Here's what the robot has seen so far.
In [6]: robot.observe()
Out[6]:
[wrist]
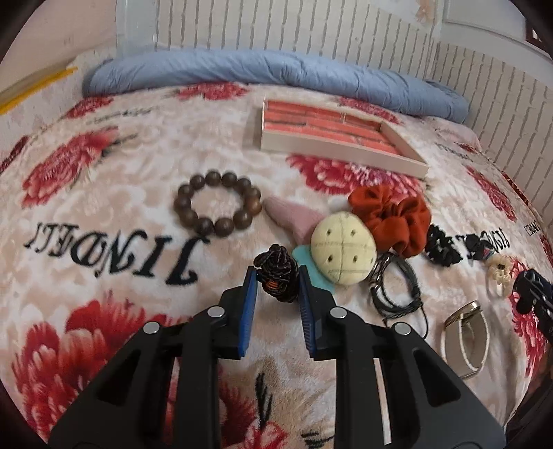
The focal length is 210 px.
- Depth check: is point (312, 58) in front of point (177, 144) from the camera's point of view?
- no
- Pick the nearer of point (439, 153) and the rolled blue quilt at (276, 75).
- point (439, 153)
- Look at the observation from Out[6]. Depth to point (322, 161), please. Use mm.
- approx. 315 millimetres
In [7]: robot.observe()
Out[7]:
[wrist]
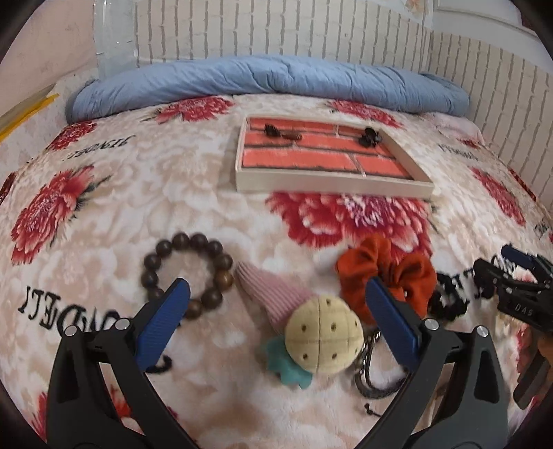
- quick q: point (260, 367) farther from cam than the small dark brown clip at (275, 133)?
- no
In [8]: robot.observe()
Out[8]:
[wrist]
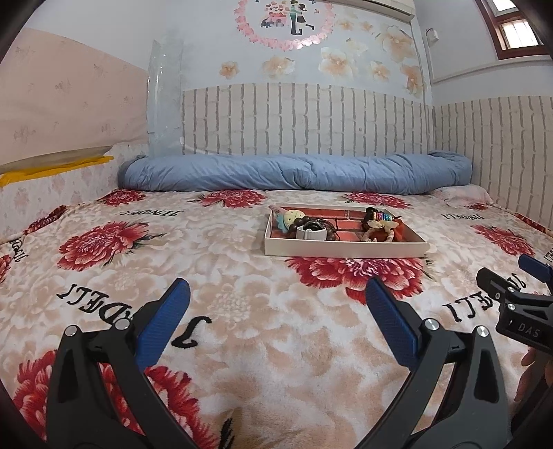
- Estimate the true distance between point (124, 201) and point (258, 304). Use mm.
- approx. 859 millimetres
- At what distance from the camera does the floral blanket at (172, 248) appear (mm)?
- approx. 385 millimetres
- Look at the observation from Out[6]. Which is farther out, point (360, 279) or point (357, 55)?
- point (357, 55)
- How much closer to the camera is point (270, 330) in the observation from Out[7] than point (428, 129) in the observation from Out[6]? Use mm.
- 572 millimetres
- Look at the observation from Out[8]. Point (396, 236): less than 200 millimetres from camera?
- no
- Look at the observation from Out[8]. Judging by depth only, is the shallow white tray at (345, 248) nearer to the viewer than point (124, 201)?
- yes
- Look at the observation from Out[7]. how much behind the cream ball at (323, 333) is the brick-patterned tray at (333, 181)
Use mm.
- approx. 147 millimetres
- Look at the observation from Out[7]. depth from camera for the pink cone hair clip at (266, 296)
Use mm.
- approx. 168 millimetres
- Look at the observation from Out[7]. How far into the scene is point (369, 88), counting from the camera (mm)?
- approx. 686 millimetres
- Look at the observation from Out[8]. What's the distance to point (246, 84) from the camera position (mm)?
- approx. 1157 millimetres
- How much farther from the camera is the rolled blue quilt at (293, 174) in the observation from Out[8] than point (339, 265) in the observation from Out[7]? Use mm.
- 742 millimetres
